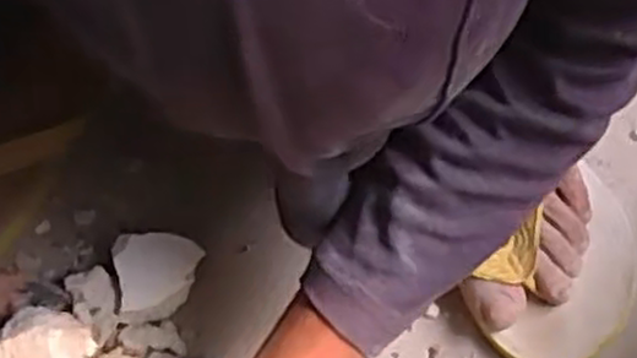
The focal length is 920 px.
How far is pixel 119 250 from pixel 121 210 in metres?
0.04

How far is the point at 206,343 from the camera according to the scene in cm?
50.4

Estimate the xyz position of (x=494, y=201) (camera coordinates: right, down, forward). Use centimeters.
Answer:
(7.1, 0.9, 37.0)

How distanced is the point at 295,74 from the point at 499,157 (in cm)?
19.4

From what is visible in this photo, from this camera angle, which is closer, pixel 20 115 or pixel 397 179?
pixel 397 179

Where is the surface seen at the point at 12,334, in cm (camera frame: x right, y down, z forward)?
(-15.2, 7.7, 46.2)

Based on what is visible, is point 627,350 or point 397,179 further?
point 627,350

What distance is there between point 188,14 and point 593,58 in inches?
8.56

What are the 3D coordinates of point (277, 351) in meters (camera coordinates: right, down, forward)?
(-0.016, 0.069, 0.366)

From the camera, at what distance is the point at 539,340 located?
475mm

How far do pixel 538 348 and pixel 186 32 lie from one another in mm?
346

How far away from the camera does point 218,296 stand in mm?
519

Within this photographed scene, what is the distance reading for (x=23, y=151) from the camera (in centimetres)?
54.6

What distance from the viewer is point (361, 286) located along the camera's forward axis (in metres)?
0.36

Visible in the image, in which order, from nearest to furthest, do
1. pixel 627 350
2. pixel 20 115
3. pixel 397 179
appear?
pixel 397 179
pixel 627 350
pixel 20 115

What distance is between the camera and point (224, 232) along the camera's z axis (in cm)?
53.7

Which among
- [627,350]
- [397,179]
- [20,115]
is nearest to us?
[397,179]

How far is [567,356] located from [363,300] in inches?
6.40

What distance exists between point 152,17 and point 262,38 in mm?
21

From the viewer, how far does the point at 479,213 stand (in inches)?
14.46

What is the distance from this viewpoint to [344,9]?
6.95 inches

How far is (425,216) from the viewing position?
1.192ft

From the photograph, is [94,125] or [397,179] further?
[94,125]
